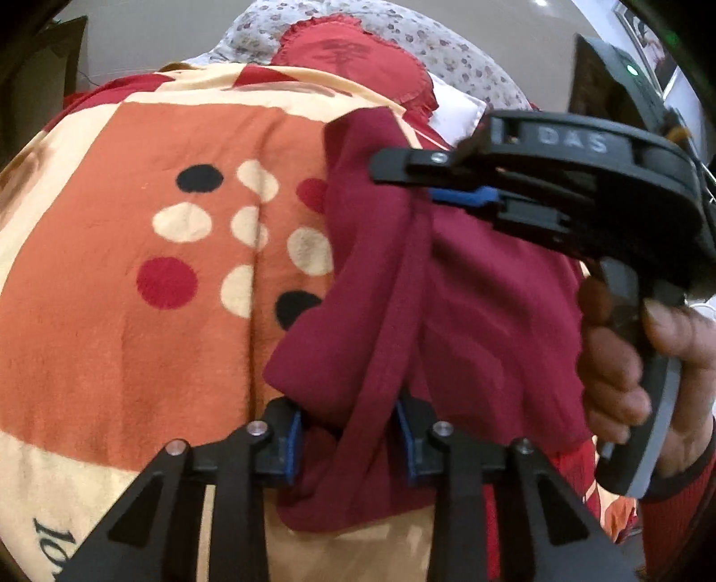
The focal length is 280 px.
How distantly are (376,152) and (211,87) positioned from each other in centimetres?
26.4

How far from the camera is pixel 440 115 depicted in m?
0.574

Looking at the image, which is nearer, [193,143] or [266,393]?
[266,393]

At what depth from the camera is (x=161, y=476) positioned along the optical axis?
0.173 feet

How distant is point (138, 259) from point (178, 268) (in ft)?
0.081

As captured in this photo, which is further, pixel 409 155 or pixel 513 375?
pixel 513 375

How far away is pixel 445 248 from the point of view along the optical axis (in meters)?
0.184

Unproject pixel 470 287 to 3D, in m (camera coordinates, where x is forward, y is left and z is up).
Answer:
(0.182, -0.090, 0.013)

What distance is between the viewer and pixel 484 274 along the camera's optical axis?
0.605 ft

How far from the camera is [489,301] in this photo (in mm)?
184

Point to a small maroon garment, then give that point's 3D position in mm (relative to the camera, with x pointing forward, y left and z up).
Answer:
[470, 305], at (177, -86, 1)

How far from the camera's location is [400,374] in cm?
9.2

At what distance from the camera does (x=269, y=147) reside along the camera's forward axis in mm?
175

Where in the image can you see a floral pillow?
[470,49]

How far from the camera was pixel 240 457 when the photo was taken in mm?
64

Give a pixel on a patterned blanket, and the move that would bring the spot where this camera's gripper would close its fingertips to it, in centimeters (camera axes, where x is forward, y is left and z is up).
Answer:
[134,250], offset (-1.9, 11.3, 6.4)

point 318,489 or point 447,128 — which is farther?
point 447,128

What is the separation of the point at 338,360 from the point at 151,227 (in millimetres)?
128

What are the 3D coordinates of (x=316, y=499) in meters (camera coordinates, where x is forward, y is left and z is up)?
(0.089, 0.012, -0.077)

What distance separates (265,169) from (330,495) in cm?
19.5
